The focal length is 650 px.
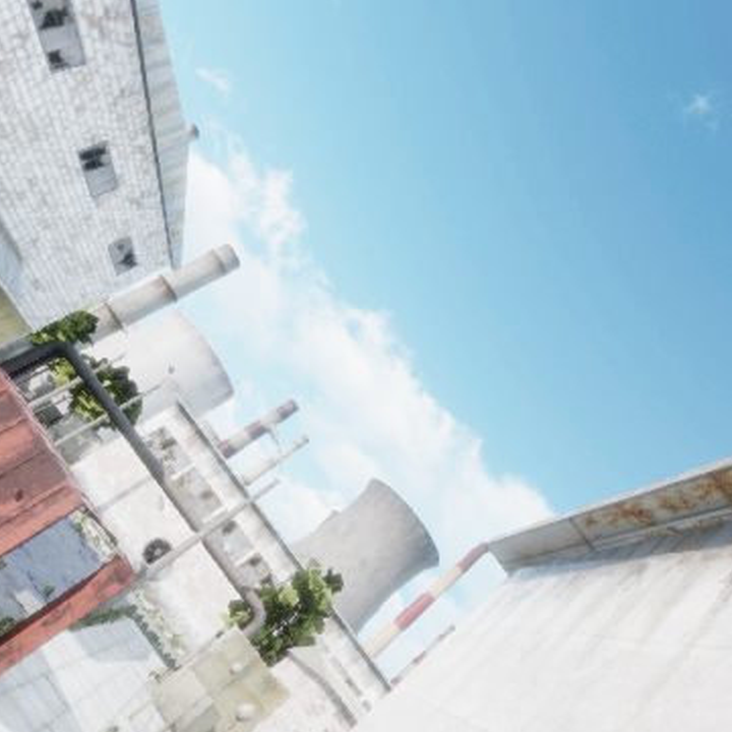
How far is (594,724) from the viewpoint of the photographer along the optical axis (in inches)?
198

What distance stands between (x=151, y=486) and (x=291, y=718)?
3607 cm

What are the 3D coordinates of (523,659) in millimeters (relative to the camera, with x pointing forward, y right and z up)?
(7219, 1844, -3370)

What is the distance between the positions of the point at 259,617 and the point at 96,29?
25.0 meters

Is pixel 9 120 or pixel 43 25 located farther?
pixel 43 25

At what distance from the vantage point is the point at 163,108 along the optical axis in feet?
76.9

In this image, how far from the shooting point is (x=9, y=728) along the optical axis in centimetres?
1291

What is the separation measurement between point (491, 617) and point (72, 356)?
30.1 m

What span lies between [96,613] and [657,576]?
25016 millimetres

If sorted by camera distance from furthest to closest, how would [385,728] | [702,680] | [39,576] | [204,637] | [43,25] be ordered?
[204,637] > [43,25] > [39,576] > [385,728] > [702,680]

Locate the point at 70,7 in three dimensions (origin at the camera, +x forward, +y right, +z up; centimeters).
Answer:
(1847, -753, 939)

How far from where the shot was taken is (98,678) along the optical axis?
2153 centimetres

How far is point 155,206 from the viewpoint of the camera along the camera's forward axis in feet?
94.6

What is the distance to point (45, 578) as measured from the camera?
2447cm

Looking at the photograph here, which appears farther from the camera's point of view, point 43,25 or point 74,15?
point 43,25

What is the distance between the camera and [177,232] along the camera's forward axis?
3117cm

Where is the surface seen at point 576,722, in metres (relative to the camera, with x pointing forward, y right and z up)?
(5.26, 1.81, -3.02)

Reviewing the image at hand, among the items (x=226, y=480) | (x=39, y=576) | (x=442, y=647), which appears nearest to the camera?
(x=442, y=647)

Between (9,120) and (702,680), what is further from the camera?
(9,120)

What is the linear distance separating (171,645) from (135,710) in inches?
931

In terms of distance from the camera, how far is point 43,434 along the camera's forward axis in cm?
1602

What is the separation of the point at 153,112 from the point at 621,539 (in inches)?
839

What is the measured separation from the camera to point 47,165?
23070 millimetres
